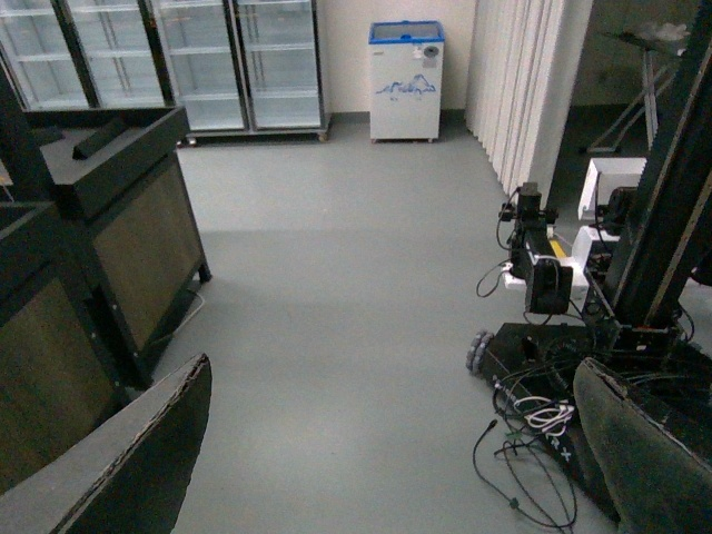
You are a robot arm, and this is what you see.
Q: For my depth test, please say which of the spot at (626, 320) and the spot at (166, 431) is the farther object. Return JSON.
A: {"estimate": "spot at (626, 320)"}
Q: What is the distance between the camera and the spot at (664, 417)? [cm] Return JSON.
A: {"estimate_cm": 7.8}
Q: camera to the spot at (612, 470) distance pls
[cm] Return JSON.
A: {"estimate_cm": 8.8}
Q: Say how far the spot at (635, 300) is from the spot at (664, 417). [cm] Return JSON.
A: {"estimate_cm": 95.8}
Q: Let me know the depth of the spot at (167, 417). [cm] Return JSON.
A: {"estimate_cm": 7.9}
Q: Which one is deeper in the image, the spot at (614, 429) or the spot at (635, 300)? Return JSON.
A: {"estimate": "spot at (635, 300)"}
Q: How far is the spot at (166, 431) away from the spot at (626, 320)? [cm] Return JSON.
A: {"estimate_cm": 102.4}
